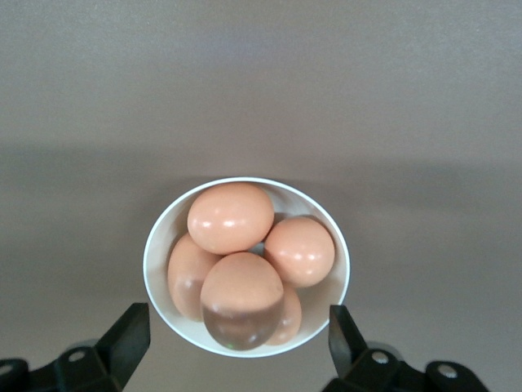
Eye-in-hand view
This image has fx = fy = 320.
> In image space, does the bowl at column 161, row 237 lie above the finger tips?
Yes.
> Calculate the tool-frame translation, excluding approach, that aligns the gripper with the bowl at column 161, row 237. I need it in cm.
Left by 4.9 centimeters, then up by 3.4 centimeters.
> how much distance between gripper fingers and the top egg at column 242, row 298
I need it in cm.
1.4 centimeters.
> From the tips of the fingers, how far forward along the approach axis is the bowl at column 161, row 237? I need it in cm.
2.6 centimeters.
